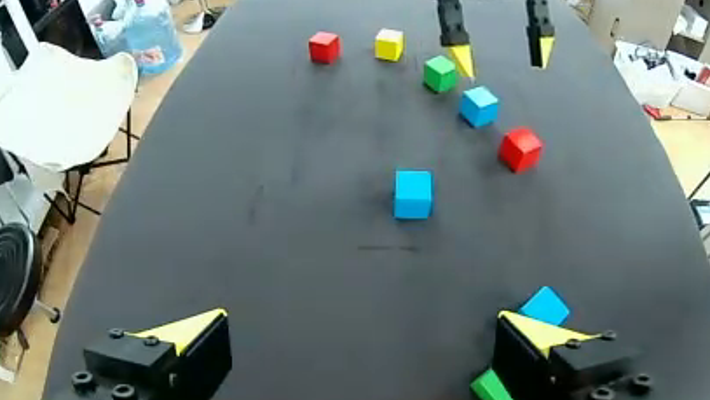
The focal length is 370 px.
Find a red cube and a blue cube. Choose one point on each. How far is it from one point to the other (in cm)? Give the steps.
Red cube: at (520, 149), depth ≈ 33.1 cm
Blue cube: at (410, 184), depth ≈ 31.2 cm
Offset across the image ≈ 11.7 cm
Depth offset = 33.1 - 31.2 = 1.9 cm
Distance = √(offset across the image² + depth offset²) = √(11.7² + 1.9²) = 11.9 cm
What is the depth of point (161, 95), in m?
1.669
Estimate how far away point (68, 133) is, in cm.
100.6
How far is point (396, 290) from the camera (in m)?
0.285
